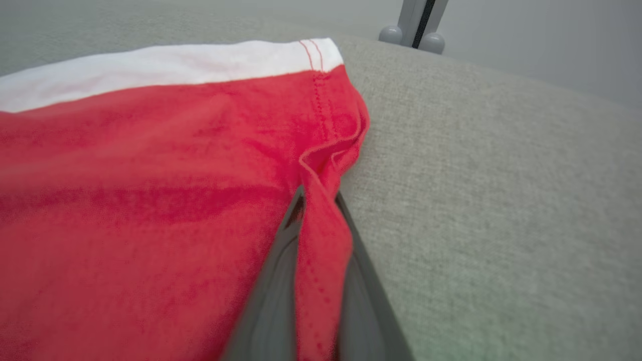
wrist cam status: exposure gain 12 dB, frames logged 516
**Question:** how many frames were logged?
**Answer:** 516 frames

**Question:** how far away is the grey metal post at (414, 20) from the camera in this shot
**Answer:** 388 millimetres

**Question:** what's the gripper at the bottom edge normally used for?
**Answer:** It's used to grasp and hold things so the robot can move them.

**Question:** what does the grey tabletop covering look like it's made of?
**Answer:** It looks like a textured woven or felt-like fabric.

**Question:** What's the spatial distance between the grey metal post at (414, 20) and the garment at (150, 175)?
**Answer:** 447 millimetres

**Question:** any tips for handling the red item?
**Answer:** Pinch it firmly by an edge and move slowly so it doesn't bunch up or slip.

